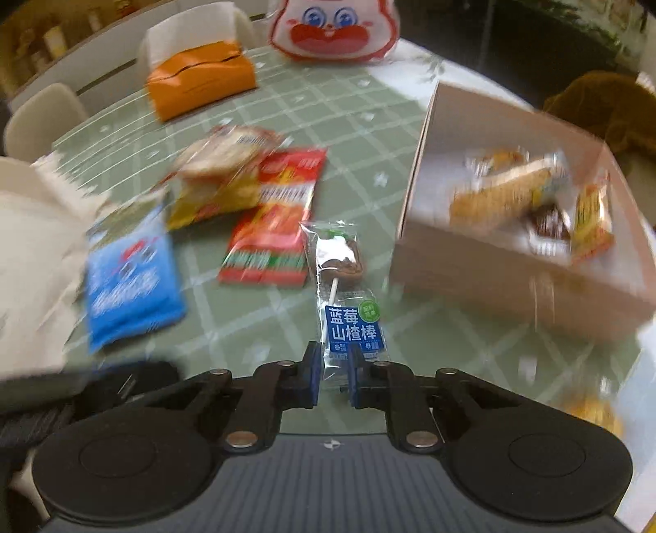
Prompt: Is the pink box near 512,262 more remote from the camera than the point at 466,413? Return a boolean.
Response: true

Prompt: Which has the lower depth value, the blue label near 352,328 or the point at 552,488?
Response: the point at 552,488

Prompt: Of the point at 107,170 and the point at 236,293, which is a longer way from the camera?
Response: the point at 107,170

